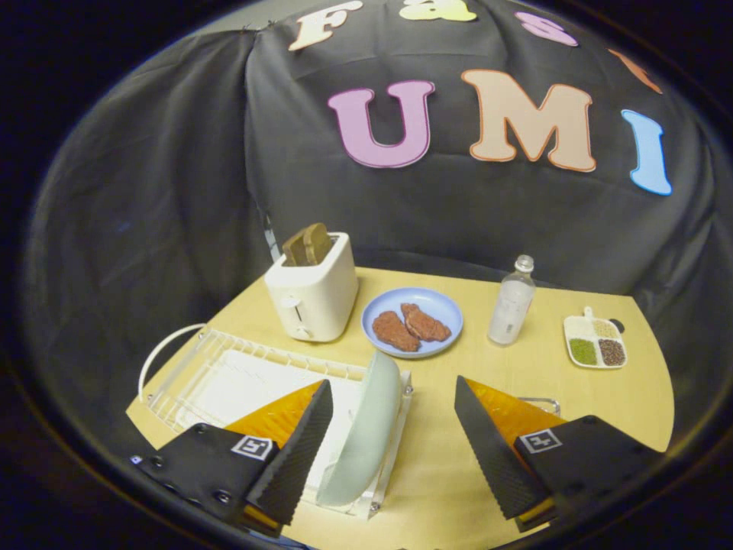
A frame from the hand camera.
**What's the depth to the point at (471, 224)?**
approximately 70.2cm

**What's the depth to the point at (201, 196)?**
approximately 67.7cm

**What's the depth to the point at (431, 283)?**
approximately 66.2cm

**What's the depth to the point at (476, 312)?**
approximately 52.2cm

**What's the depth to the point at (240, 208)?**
approximately 84.0cm

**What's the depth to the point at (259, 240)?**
approximately 96.1cm

